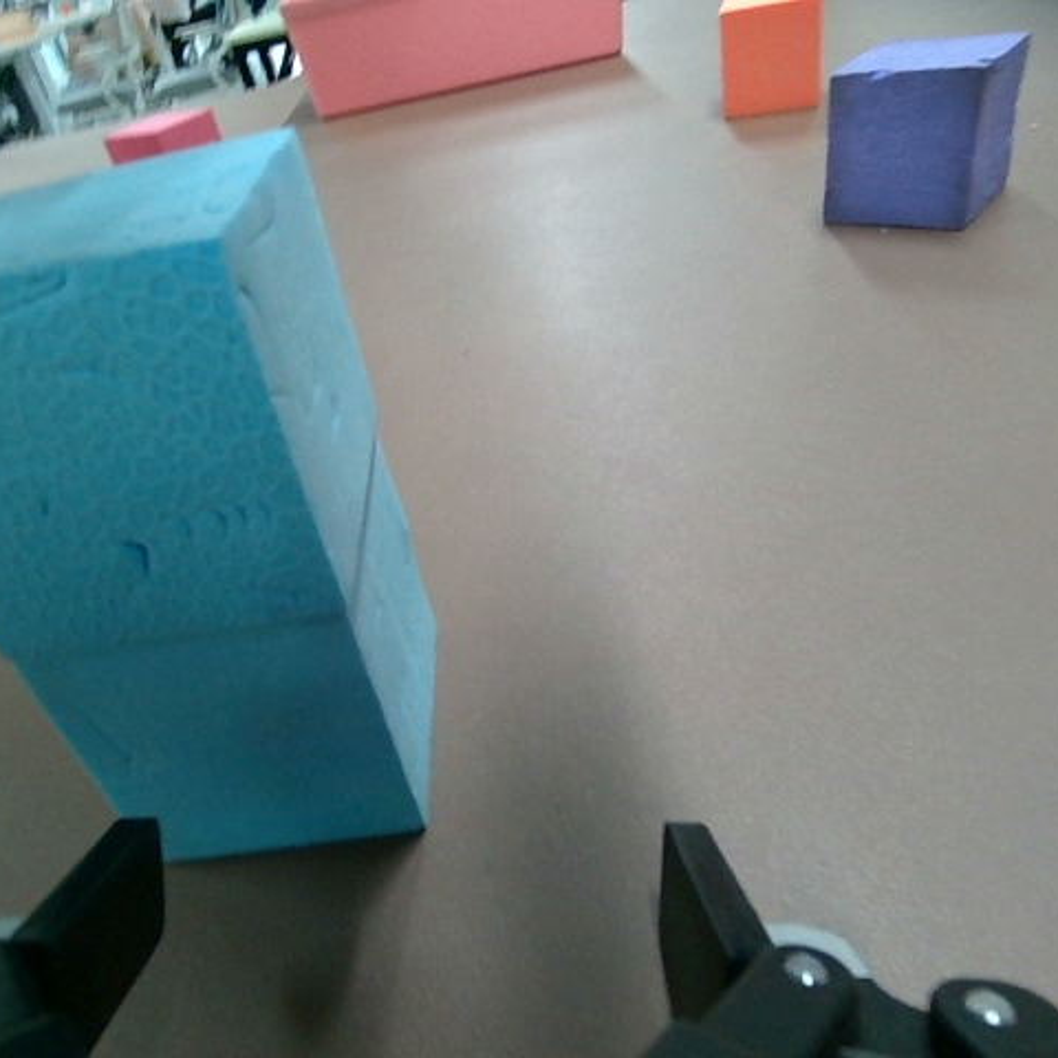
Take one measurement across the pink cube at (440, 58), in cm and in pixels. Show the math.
True size ≈ 28.9 cm
Opposite edges: (300, 58), (598, 58)
Apparent size = 598 - 300 = 298 px
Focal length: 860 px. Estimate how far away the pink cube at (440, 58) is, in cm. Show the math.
Depth = focal length × true size / apparent size = 860 × 28.9 / 298 = 83.4 cm
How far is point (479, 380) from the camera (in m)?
0.333
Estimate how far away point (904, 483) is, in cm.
23.3
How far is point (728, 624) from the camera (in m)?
0.204
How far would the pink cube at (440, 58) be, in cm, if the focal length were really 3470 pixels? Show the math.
Depth = focal length × true size / apparent size = 3470 × 28.9 / 298 = 336.5 cm
